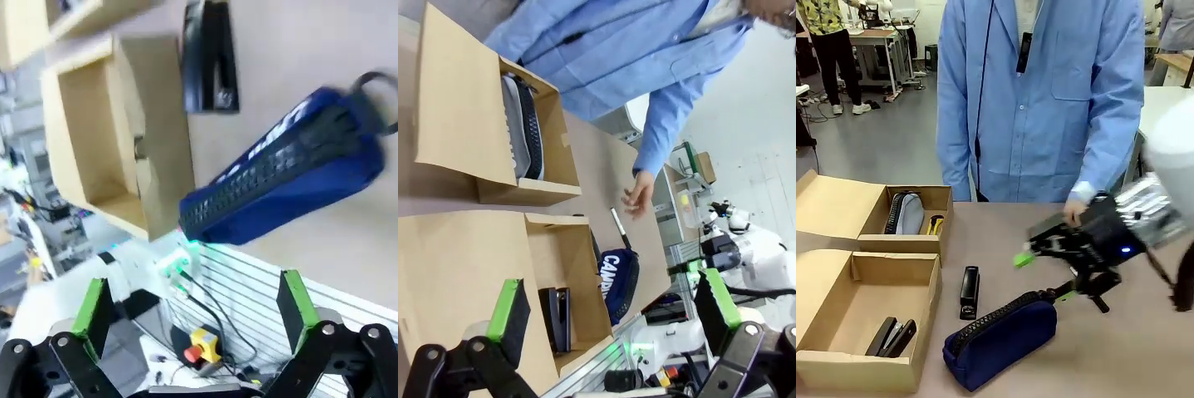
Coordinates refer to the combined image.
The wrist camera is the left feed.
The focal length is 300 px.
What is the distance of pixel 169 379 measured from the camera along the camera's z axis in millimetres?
828

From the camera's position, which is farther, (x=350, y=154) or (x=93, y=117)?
(x=93, y=117)

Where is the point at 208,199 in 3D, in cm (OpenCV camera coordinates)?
(0.8, 0.0, 25.6)

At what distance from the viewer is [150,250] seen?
662 millimetres

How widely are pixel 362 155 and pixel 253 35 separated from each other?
162 mm

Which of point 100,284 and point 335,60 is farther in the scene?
point 335,60

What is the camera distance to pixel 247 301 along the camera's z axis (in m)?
0.626

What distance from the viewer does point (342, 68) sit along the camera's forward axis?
0.700ft

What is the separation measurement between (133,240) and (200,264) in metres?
0.166

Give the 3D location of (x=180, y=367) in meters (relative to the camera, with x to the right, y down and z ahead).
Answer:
(-0.046, 0.482, 0.772)

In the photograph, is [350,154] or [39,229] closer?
[350,154]

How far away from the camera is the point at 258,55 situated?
264mm

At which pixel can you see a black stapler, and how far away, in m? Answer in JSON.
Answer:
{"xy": [209, 58], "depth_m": 0.264}

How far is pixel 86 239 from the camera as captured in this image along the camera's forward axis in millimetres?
2209

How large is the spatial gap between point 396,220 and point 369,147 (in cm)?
9.1

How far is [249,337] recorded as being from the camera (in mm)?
660

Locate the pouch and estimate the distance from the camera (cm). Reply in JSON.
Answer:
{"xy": [292, 177], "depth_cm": 18.9}

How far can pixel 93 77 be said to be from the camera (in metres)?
0.441

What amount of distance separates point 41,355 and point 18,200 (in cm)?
245.6
